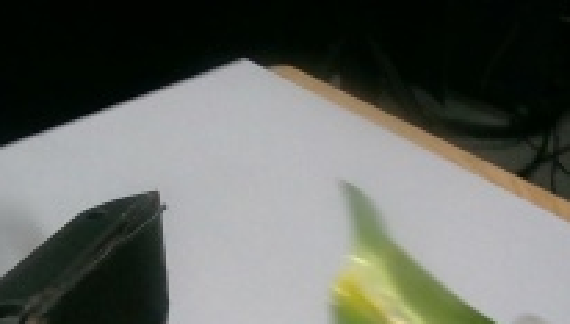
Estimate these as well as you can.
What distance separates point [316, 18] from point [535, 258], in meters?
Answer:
1.278 meters.
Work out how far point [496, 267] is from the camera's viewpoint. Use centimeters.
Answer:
42.0 centimeters.
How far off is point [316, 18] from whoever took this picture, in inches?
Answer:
63.6 inches.
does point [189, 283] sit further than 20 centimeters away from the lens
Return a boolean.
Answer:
True
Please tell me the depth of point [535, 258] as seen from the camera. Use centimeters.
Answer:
42.2 centimeters.
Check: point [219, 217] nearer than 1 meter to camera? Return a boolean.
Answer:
True
